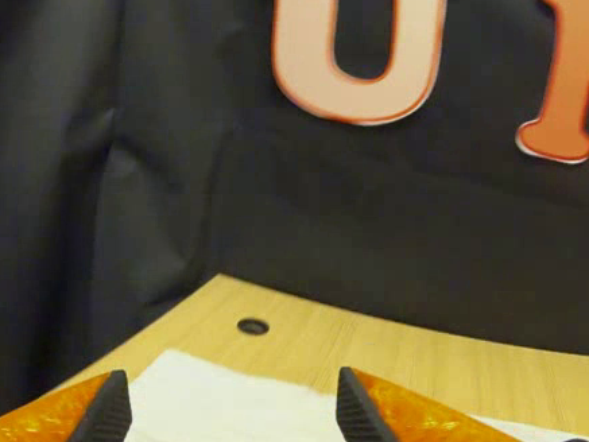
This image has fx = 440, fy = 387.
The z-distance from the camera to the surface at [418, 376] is 671 mm.
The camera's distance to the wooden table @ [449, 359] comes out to 721 mm.
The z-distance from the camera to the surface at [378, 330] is 800 mm.
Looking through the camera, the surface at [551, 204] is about 625 mm away.
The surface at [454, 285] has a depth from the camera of 754 mm.
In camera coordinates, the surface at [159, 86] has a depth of 753 mm.
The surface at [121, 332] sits 939 mm from the camera.
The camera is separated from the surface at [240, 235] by 876 mm.
